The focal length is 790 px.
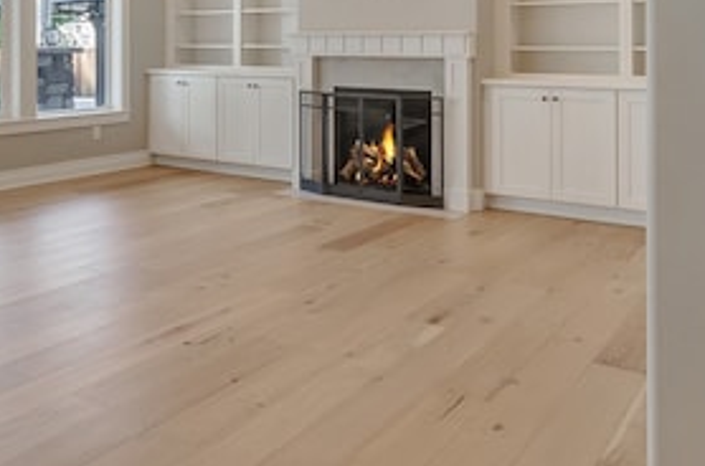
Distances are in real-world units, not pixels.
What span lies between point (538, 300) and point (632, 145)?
6.02 feet

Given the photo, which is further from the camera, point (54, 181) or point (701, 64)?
point (54, 181)

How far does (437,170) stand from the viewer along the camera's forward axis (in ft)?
18.1

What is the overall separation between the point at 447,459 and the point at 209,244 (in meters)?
2.55

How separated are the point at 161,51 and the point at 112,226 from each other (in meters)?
3.02

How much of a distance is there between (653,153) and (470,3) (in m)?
4.46

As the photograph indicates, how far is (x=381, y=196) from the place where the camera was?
5.72 m

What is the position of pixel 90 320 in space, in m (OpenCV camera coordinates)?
(-1.05, 0.33, 3.20)

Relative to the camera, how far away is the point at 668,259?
42.4 inches

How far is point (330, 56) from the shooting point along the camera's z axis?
19.5 feet

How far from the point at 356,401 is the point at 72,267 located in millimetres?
2034

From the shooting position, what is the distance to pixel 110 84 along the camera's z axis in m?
7.04

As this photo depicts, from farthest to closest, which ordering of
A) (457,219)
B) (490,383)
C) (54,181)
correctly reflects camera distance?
(54,181) → (457,219) → (490,383)

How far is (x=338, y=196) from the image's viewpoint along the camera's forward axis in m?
5.92

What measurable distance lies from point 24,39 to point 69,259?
285 cm

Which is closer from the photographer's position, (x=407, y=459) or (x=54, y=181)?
(x=407, y=459)

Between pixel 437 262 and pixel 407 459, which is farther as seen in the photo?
pixel 437 262

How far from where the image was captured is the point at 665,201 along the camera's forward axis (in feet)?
3.48

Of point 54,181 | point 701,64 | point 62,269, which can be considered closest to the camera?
point 701,64

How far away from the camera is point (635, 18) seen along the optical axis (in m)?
5.14

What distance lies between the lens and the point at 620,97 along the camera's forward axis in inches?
193

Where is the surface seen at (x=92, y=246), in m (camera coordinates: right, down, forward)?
(-1.43, 0.06, 4.36)

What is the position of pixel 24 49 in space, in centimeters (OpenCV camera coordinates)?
(-263, -147, 610)
